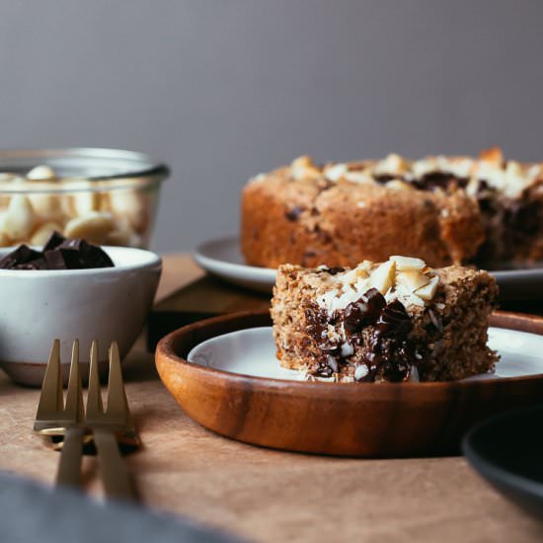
The nearer to the camera, of the slice of cake and the wooden cutting board, is the slice of cake.
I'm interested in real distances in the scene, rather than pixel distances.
Going straight from pixel column 51, row 444 to pixel column 390, row 405 covers 123 millimetres.
Measured in 3D, the distance from the slice of cake at column 384, row 321 to pixel column 532, row 465 is 83 millimetres.
Measured from the camera, pixel column 390, row 405 is 487 millimetres away.
The distance separating the wooden cutting board at column 200, row 305 and pixel column 530, row 321 is roughly 167 millimetres.
Checking pixel column 530, row 321 against pixel column 532, row 465, the farther from the camera turns out to be pixel column 530, row 321.
Pixel column 51, row 444 sits 521 millimetres from the camera.
